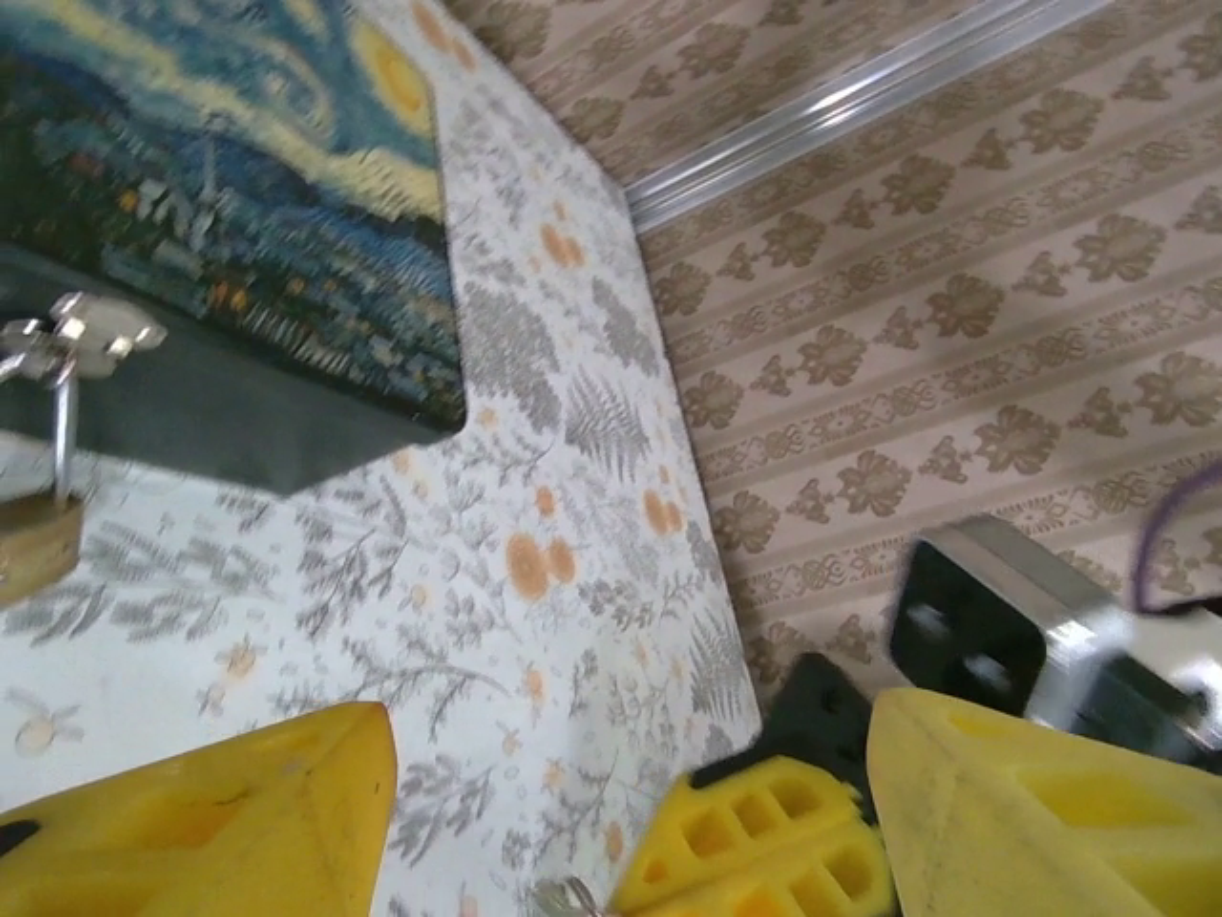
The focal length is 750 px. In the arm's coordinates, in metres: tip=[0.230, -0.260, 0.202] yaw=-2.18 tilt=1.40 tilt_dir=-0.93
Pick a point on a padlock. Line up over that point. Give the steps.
Padlock: at (35, 545)
Spot straight below the gripper: left of the picture
Offset right in the picture ≈ -0.024 m (as if seen from straight overhead; perspective puts the point's pixel right of the landing spot)
Offset up in the picture ≈ 0.076 m
Picture right, in the arm's axes = (cos(yaw), sin(yaw)) = (cos(-2.18), sin(-2.18)) = (-0.572, -0.820)
Picture up, in the arm's axes = (-sin(yaw), cos(yaw)) = (0.820, -0.572)
Move = offset right · picture right + offset up · picture up = -0.024 · (-0.572, -0.820) + 0.076 · (0.820, -0.572) = (0.076, -0.024) m
Goal = tip + move = (0.230, -0.260) + (0.076, -0.024) = (0.306, -0.284) m
Length of the move = √(0.076² + (-0.024)²) = 0.080 m
Lined up to begin with (within 0.02 m)? 0.080 ≥ 0.02, so no
